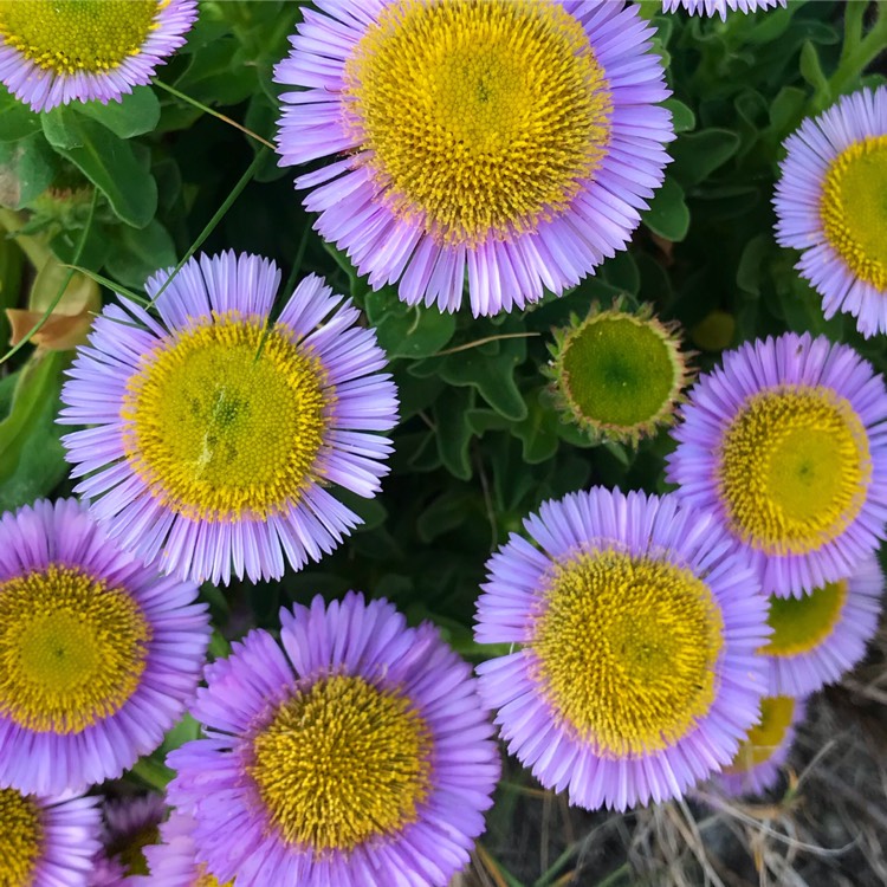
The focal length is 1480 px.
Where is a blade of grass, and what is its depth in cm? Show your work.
Position in the image: (213, 221)
Edges: (149, 306), (264, 149)
Size in pixels = sqrt((264 - 149)^2 + (306 - 149)^2) = 195 px
Real size ≈ 2.2 cm
Distance from the camera = focal length * real size / size in pixels = 1480 * 2.2 / 195 = 16.7 cm
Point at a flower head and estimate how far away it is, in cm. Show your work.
Position in the image: (230, 421)
Edges: (78, 487), (383, 355)
Size in pixels = sqrt((383 - 78)^2 + (487 - 355)^2) = 332 px
Real size ≈ 3.6 cm
Distance from the camera = focal length * real size / size in pixels = 1480 * 3.6 / 332 = 16.0 cm
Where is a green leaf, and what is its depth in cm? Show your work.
Position in the image: (104, 163)
Edges: (52, 110), (154, 213)
Size in pixels = sqrt((154 - 52)^2 + (213 - 110)^2) = 145 px
Real size ≈ 1.6 cm
Distance from the camera = focal length * real size / size in pixels = 1480 * 1.6 / 145 = 16.3 cm
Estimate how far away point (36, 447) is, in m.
0.182
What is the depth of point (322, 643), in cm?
16.6
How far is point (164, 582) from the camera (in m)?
0.172
